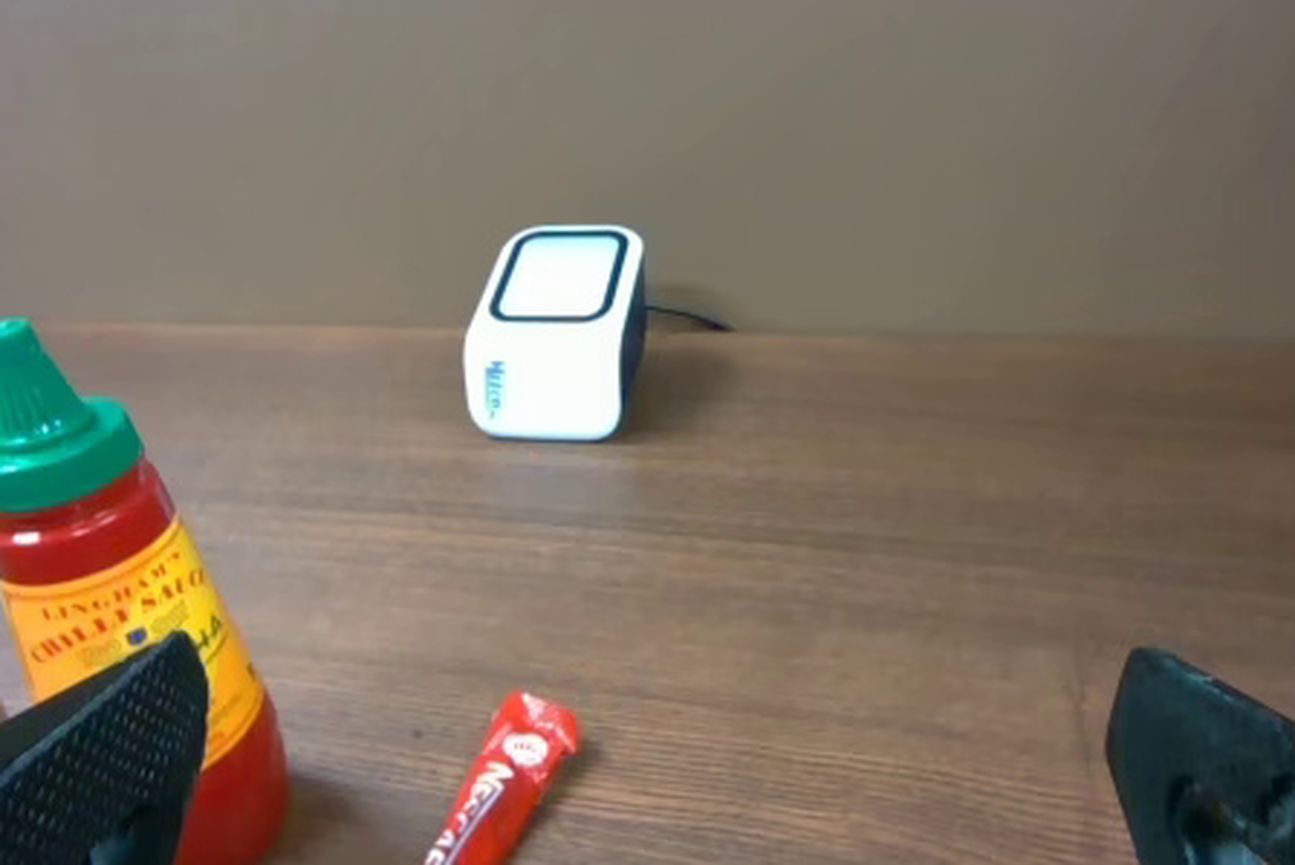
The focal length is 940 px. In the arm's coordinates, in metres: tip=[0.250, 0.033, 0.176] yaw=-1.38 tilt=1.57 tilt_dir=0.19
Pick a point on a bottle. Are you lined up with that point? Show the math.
Bottle: pixel (105, 582)
Spot straight below the gripper: below the picture
Gap right in the picture ≈ -0.151 m
Gap up in the picture ≈ 0.122 m
Picture right, in the arm's axes = (cos(yaw), sin(yaw)) = (cos(-1.38), sin(-1.38)) = (0.190, -0.982)
Picture up, in the arm's axes = (-sin(yaw), cos(yaw)) = (0.982, 0.190)
Move = gap right * picture right + gap up * picture up = -0.151 * (0.190, -0.982) + 0.122 * (0.982, 0.190) = (0.091, 0.171) m
Target = tip + move = (0.250, 0.033) + (0.091, 0.171) = (0.341, 0.204) m
Distance to move = sqrt(0.091^2 + 0.171^2) = 0.194 m
Lined up (within 0.02 m)? 0.194 >= 0.02, so no
